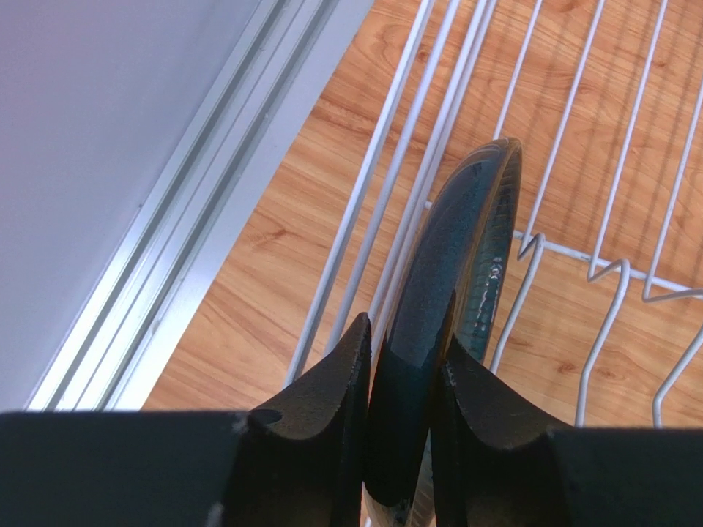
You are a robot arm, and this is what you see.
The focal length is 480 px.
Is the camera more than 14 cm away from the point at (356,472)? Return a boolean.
False
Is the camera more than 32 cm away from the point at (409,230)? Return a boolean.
False
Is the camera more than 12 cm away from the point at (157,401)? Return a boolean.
True
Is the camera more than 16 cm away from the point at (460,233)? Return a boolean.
False
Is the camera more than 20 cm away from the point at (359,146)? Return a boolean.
True
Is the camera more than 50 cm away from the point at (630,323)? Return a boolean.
False
